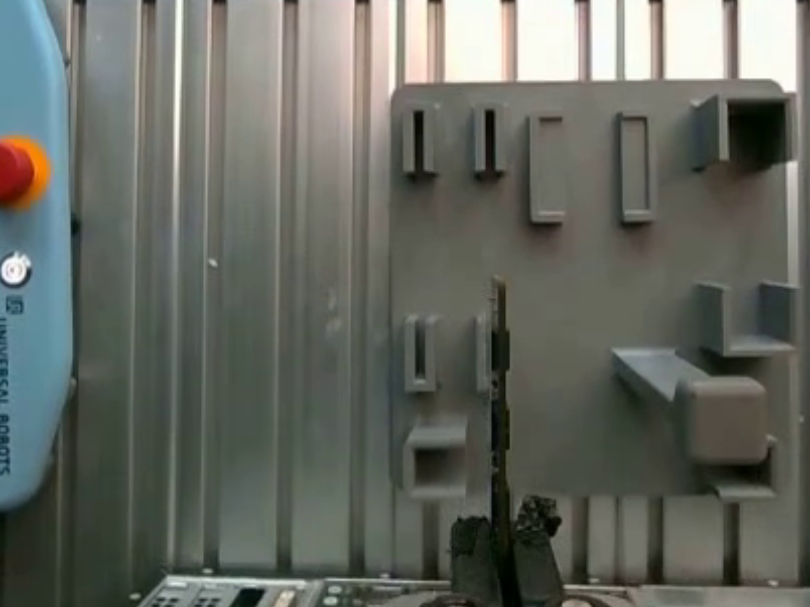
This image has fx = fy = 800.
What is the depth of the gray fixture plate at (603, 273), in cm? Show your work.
True span ≈ 21.4 cm
Opposite edges: (590, 84), (594, 493)
Span in the image = √((594 - 590)² + (493 - 84)²) = 409 px
Distance from the camera = focal length · true span / span in the image = 800 · 21.4 / 409 = 41.9 cm
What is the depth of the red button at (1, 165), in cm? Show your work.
True span ≈ 2.9 cm
Opposite edges: (1, 142), (1, 202)
Span in the image = 202 - 142 = 60 px
Distance from the camera = focal length · true span / span in the image = 800 · 2.9 / 60 = 38.7 cm
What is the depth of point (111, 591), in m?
0.429
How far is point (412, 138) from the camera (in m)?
0.403
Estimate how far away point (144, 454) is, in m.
0.431
